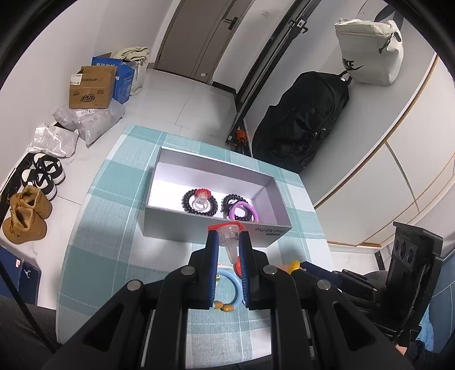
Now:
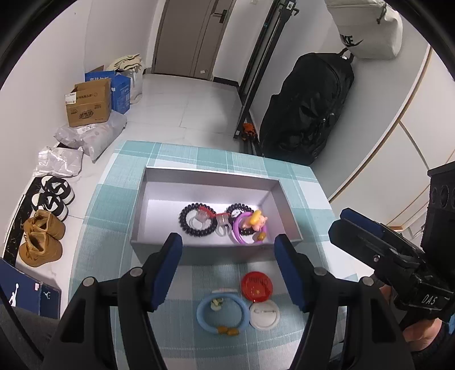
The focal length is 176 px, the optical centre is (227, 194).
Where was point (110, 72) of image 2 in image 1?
[116, 60]
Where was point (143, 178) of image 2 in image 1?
[158, 155]
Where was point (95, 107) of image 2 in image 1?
[98, 92]
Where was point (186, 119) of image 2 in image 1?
[182, 119]
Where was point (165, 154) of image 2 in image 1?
[171, 143]
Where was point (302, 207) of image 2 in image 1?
[289, 207]
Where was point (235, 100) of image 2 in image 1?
[231, 106]
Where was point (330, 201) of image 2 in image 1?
[315, 208]
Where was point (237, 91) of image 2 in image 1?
[233, 98]
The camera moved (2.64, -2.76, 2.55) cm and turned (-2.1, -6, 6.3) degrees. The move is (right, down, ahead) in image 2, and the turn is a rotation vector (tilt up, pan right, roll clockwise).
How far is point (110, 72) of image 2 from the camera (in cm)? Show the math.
Match in image 1: (116, 60)
Lens distortion: too large to triangulate
Depth by eye ≈ 70.4 cm
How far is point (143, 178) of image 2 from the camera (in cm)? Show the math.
Match in image 1: (158, 155)
Lens distortion: too large to triangulate
Depth by eye ≈ 17.9 cm
